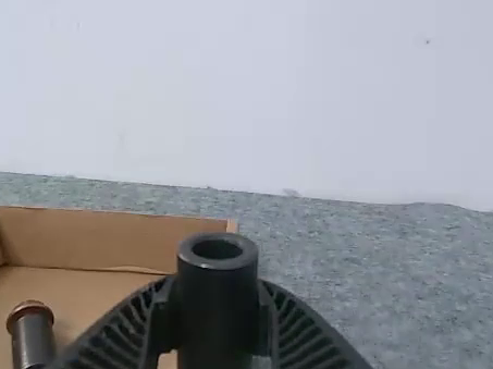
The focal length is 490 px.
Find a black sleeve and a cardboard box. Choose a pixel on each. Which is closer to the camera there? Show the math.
Black sleeve: at (217, 333), depth ≈ 11.2 cm
Cardboard box: at (103, 241), depth ≈ 29.1 cm
Depths: 11.2 < 29.1
Answer: black sleeve
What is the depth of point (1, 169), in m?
0.446
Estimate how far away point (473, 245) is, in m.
0.340
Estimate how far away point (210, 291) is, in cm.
10.8
